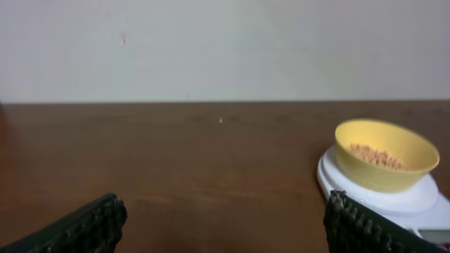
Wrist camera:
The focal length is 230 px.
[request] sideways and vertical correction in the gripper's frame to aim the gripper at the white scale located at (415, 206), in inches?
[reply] 8.9 in to the right / 5.2 in down.
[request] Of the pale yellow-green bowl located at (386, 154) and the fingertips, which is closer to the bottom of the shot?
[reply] The fingertips.
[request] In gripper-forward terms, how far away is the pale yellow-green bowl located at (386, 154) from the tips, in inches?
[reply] 8.3 in.
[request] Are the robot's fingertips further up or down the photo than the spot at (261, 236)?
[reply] Up.
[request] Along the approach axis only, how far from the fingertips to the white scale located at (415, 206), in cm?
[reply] 13.1 cm.
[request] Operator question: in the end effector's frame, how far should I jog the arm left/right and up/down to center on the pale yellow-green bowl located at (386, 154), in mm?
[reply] 234 mm to the right / 110 mm down.
